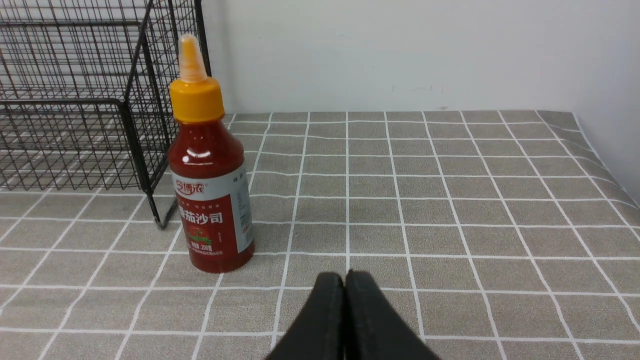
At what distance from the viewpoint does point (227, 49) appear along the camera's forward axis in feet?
1.763

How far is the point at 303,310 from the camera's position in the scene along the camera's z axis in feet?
0.307

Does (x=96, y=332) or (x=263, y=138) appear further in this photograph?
(x=263, y=138)

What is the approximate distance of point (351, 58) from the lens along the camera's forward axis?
53.9 cm

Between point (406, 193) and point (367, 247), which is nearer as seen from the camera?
point (367, 247)

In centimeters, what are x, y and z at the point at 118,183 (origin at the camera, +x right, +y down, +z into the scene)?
(-21.2, -0.4, 45.8)

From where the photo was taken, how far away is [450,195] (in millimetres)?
432

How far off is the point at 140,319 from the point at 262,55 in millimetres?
338

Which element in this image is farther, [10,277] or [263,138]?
[263,138]

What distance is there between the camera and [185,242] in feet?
1.258

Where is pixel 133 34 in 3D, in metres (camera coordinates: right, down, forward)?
(-0.227, -0.179, 0.528)

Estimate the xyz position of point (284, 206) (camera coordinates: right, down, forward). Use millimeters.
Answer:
(-42, 17, 423)

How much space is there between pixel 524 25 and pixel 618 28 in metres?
0.106

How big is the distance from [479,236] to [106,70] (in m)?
0.469

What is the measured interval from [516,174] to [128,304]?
14.62 inches

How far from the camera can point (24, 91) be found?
0.571 m

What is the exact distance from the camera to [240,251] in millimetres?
349

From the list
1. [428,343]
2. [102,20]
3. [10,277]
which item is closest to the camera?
[428,343]

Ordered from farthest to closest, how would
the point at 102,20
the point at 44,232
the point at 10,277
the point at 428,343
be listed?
the point at 102,20 → the point at 44,232 → the point at 10,277 → the point at 428,343

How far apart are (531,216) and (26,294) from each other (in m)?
0.415

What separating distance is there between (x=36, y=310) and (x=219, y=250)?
0.135 m

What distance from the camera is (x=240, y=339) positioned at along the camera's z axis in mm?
304

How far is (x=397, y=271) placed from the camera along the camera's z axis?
351 millimetres
